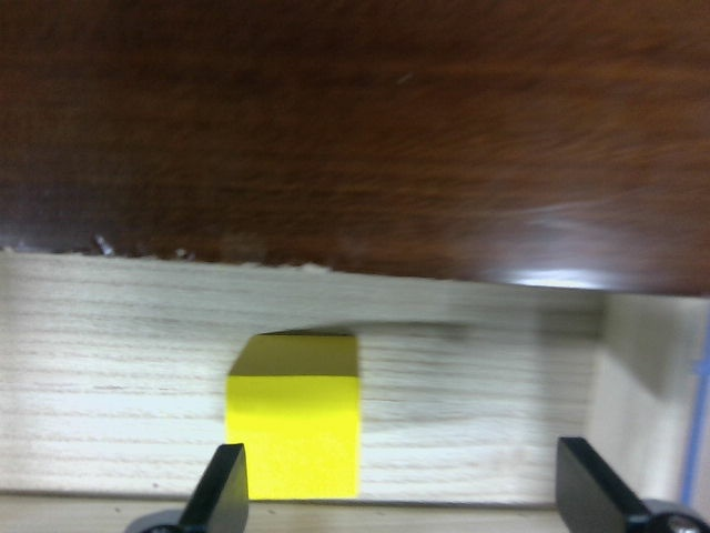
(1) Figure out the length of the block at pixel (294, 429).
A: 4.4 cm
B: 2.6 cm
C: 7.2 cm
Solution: C
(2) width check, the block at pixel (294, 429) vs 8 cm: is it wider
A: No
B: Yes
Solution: A
